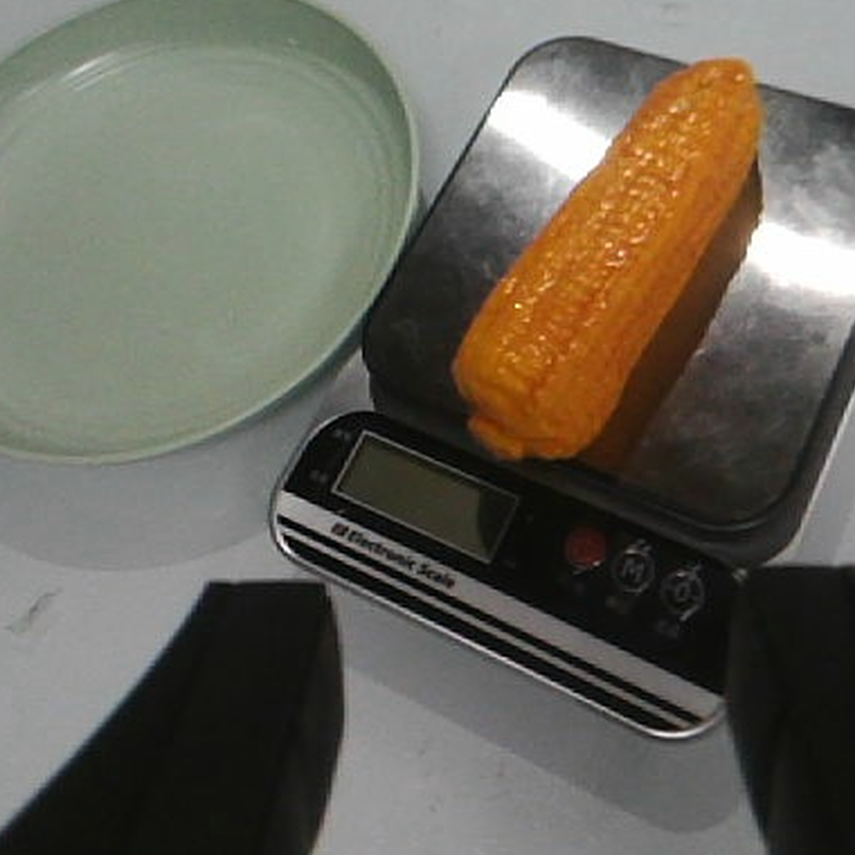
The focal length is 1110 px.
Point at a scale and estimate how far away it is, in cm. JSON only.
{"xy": [588, 570], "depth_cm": 30.8}
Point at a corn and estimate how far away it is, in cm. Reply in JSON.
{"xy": [556, 336], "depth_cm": 28.1}
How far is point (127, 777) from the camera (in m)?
0.08
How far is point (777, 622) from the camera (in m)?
0.11
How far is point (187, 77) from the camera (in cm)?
43.3
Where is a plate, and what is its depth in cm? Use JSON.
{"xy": [151, 221], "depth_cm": 40.8}
